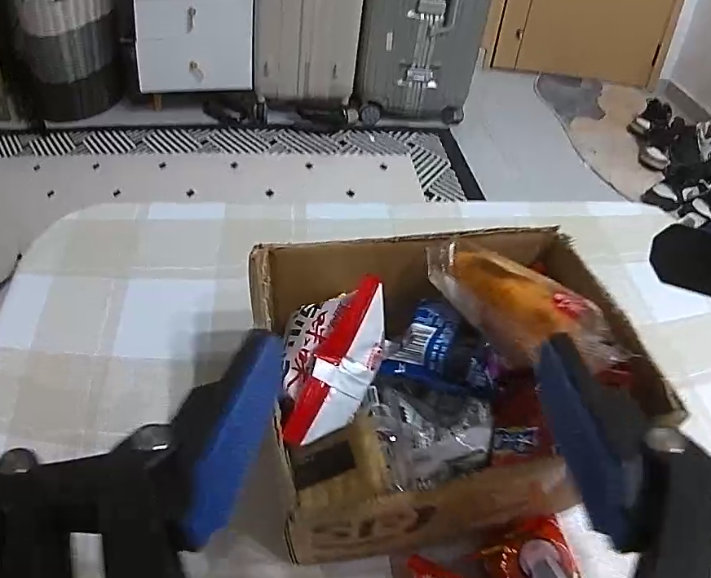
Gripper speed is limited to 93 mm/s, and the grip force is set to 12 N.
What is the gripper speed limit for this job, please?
93 mm/s
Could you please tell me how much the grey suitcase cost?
The photo can't show what the suitcase cost, so I can't tell.
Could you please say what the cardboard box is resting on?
The cardboard box is resting on a table with a checked pattern.
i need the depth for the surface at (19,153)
4.3 feet
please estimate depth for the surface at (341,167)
4.6 feet
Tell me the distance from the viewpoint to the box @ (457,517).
0.7 feet
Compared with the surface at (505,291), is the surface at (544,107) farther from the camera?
yes
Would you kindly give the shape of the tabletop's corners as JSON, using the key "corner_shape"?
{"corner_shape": "rounded"}
